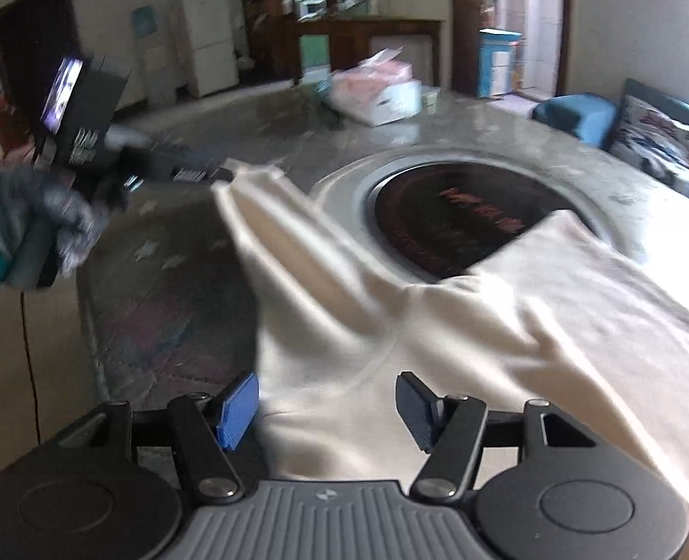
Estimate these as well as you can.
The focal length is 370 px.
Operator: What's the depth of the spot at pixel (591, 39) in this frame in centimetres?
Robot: approximately 135.7 cm
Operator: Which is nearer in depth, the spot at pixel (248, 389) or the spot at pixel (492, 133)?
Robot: the spot at pixel (248, 389)
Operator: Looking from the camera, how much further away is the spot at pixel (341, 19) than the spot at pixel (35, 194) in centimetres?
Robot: approximately 175.4 cm
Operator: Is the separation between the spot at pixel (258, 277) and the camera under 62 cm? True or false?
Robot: true
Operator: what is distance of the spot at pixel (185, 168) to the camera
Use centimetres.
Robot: approximately 24.1 cm
